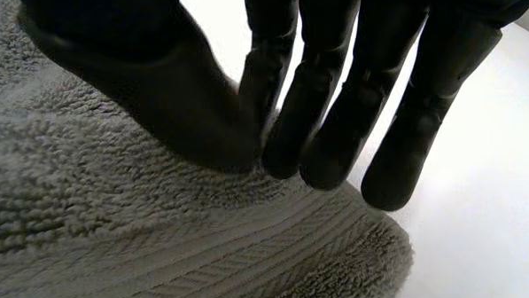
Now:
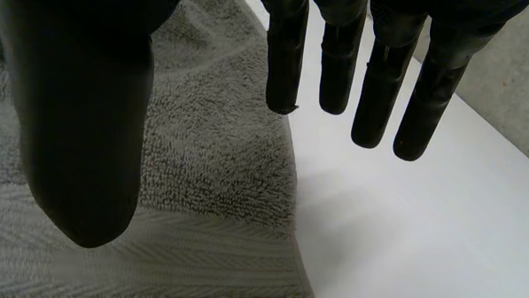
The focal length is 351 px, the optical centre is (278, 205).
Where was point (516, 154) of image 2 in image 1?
[522, 34]
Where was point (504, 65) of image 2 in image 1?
out of view
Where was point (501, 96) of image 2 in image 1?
out of view
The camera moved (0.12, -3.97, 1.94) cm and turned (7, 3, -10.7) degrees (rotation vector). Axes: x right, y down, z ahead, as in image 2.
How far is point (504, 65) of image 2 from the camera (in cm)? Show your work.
Match in image 1: out of view, so can't triangulate
Depth ≈ 54.1 cm
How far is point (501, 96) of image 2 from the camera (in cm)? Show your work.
Match in image 1: out of view, so can't triangulate
Depth ≈ 55.4 cm
